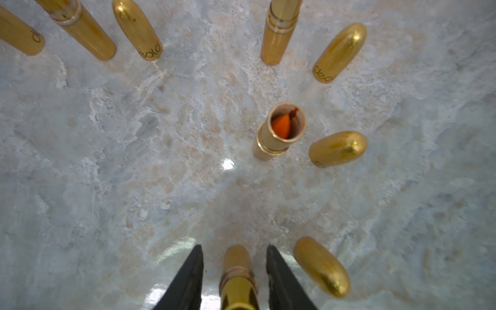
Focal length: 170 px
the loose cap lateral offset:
Right by 1.8 inches
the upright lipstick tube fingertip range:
0.3 inches
